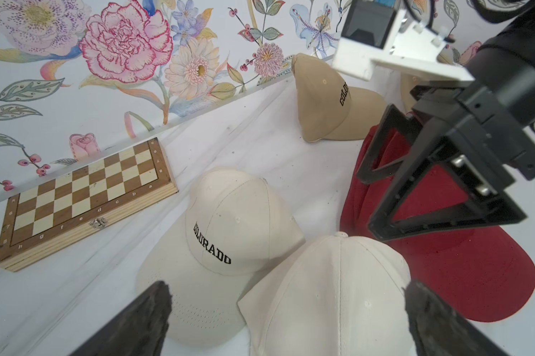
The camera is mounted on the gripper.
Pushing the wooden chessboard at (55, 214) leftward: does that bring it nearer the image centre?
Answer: No
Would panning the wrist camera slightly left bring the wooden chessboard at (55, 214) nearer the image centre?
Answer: Yes
